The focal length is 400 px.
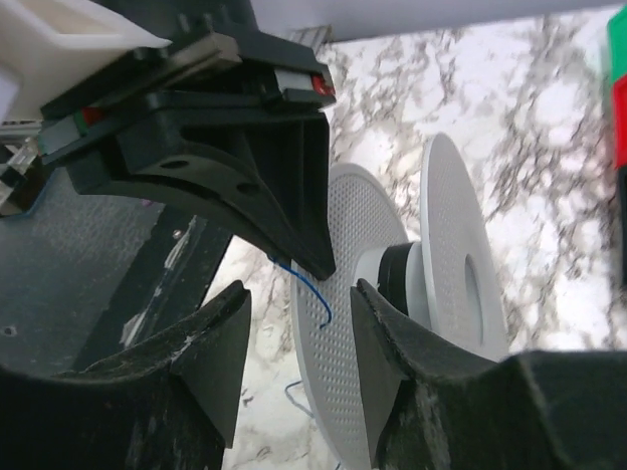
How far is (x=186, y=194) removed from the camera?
14.3cm

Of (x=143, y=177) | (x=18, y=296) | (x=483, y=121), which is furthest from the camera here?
(x=18, y=296)

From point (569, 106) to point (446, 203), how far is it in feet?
1.169

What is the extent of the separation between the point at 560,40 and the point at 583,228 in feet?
1.018

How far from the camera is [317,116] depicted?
176mm

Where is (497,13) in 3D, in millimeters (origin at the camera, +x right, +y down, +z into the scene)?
(290, -348, 614)

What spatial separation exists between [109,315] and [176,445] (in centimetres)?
44.5

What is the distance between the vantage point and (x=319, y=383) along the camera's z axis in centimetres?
18.3

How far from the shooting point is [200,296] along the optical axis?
43.9 cm

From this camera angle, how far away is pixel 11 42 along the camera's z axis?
0.083 meters

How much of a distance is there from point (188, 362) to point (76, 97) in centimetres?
8.5

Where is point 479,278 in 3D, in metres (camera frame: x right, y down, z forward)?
(0.103, 0.027, 0.243)

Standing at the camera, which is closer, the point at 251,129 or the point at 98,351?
the point at 251,129

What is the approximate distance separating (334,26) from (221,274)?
1.722 ft

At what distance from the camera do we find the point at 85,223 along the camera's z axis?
0.583 metres

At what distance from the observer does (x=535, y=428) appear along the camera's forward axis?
3.1cm

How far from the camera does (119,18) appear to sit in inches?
4.04

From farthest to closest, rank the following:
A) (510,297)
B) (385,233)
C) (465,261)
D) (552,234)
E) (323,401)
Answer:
(552,234)
(510,297)
(385,233)
(465,261)
(323,401)

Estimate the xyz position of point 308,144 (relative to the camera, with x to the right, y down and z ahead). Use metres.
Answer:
(-0.002, -0.042, 0.184)

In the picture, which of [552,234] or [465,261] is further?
[552,234]

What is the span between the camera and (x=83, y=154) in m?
0.119

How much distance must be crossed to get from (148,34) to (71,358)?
447 mm

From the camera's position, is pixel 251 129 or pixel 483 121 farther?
pixel 483 121
